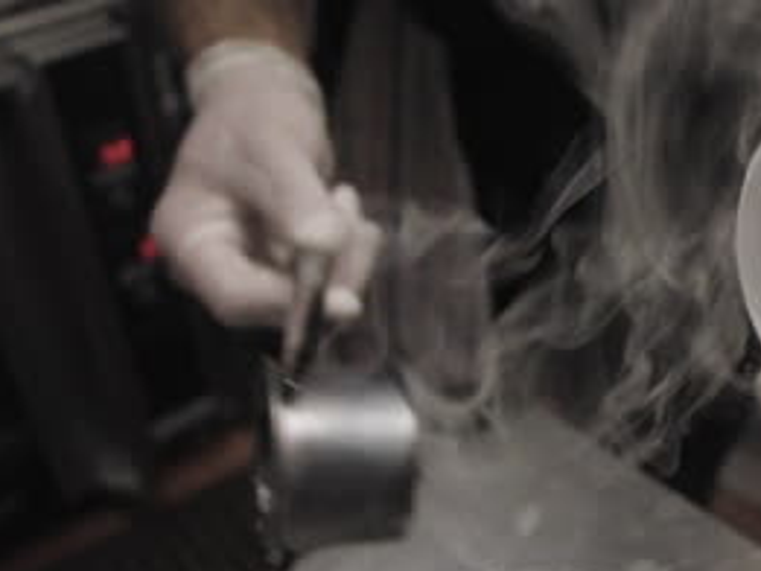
The span of the white latex glove at (258, 190) from edge to edge is 86 millimeters.
The span of the small metal saucepan from edge to edge is 76 millimeters.
Looking at the small metal saucepan and the white latex glove at (258, 190), what sits nearer the lens is the small metal saucepan.
